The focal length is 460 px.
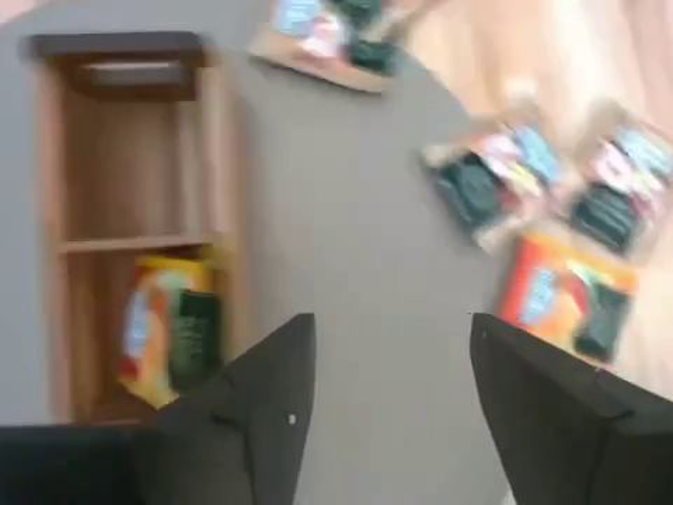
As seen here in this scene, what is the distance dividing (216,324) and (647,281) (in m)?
0.241

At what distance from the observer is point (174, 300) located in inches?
7.81

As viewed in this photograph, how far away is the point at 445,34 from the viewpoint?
0.255 m

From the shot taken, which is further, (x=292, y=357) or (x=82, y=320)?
(x=82, y=320)

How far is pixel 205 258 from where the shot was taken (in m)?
0.202

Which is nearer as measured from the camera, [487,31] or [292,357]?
[292,357]

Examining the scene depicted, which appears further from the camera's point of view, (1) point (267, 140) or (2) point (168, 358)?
(1) point (267, 140)

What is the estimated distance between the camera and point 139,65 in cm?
20.3

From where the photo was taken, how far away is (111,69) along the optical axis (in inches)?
8.04

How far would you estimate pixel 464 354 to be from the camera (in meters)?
0.249

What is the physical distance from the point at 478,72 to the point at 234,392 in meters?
0.245

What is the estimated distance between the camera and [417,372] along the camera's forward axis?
9.72 inches

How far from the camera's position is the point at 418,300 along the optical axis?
248 millimetres

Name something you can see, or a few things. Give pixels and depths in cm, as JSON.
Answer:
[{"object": "tray", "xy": [58, 169], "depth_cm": 19.8}, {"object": "tan packet", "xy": [328, 34], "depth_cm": 24.3}, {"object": "loose packets", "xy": [567, 292], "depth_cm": 25.0}, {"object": "plain grey round mat", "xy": [331, 211], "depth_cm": 24.7}, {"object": "yellow-orange packet", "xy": [167, 334], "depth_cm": 20.0}]

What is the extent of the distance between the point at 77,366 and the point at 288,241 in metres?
0.112

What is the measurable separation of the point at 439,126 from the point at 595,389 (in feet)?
0.678

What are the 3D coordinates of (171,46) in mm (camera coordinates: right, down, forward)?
(-65, -81, 182)

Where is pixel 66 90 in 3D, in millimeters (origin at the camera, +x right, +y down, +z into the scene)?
(-119, -72, 204)
